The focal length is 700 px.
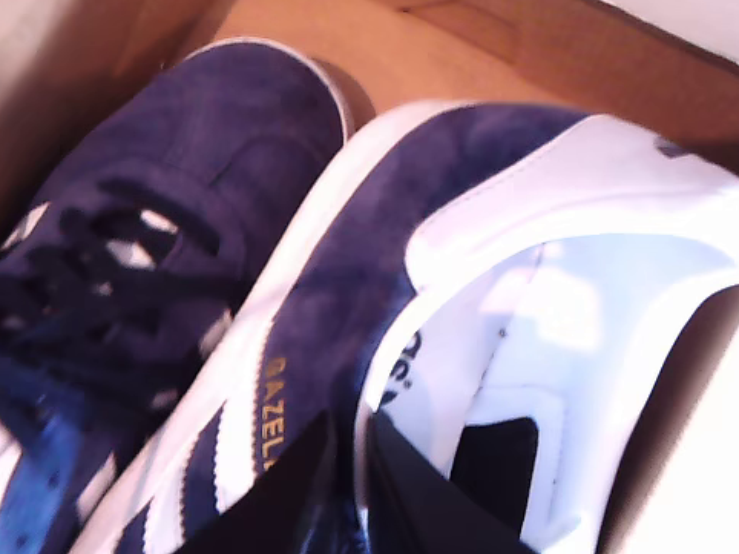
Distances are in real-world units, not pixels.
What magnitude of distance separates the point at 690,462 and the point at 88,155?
0.186 m

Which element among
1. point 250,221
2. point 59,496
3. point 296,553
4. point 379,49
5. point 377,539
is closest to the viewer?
point 296,553

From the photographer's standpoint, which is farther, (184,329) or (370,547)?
(184,329)

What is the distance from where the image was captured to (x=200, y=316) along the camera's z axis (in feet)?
0.618

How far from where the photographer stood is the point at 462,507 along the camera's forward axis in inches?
3.69

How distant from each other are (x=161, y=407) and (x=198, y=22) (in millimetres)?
149

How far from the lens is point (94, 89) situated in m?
0.227

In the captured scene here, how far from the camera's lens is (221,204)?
8.00 inches

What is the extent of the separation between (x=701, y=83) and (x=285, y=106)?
11.8cm

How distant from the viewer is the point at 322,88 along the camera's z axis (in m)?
0.221

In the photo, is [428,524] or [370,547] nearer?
[428,524]

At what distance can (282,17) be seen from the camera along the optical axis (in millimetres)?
259

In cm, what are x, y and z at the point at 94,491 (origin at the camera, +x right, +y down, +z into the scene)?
(-6.8, 5.3, 17.1)

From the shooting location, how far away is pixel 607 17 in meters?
0.190

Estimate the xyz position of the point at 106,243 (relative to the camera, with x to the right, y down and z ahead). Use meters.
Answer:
(-0.074, -0.010, 0.194)

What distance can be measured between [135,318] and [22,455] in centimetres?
4.2

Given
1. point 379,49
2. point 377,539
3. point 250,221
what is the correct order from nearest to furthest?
point 377,539 < point 250,221 < point 379,49

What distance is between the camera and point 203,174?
0.207 m

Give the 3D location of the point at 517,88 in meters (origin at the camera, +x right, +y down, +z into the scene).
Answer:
(0.052, -0.067, 0.251)

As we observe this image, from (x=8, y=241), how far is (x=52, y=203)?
0.018 metres

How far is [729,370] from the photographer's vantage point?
6.35 inches
